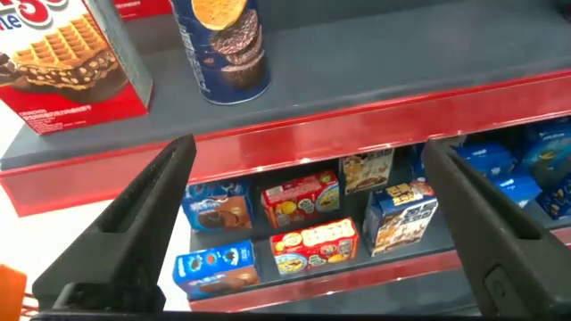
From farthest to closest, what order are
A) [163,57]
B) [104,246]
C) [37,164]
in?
1. [163,57]
2. [37,164]
3. [104,246]

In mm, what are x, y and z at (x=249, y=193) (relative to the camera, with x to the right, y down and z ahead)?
(-68, 56, 552)

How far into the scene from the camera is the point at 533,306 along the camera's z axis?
2.69 inches

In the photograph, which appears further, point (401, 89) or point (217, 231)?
point (217, 231)

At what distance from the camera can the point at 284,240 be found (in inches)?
17.49

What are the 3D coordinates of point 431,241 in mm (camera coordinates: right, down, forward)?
(244, 129, 485)

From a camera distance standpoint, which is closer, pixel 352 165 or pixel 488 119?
pixel 488 119

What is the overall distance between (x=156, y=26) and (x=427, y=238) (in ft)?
1.657

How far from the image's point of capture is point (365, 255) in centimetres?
48.0

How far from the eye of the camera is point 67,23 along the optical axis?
0.562 feet

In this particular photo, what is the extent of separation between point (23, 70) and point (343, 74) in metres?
0.222

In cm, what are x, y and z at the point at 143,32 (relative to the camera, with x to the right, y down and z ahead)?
(-15.7, -14.5, 31.9)

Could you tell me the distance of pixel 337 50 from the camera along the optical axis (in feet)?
0.854

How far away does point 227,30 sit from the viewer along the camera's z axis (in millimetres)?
183

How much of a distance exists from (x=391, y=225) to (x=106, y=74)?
1.255 feet

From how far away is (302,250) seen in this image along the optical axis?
1.425 ft

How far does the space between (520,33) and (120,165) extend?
34.6 cm

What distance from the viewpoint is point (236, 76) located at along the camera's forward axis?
0.206m

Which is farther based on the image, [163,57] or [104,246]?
[163,57]

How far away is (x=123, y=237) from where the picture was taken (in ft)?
0.252

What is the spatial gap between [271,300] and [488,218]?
45.9cm

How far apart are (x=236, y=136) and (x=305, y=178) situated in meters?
0.310

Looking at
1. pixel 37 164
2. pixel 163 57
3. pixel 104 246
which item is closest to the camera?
pixel 104 246
